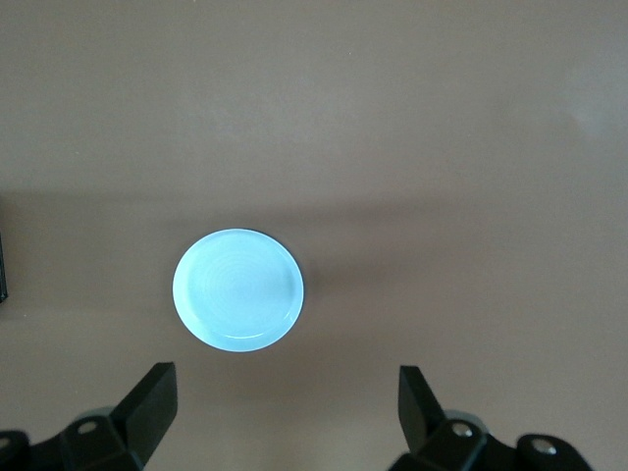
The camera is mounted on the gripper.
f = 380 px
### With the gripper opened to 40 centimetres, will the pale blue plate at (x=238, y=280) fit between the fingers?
yes

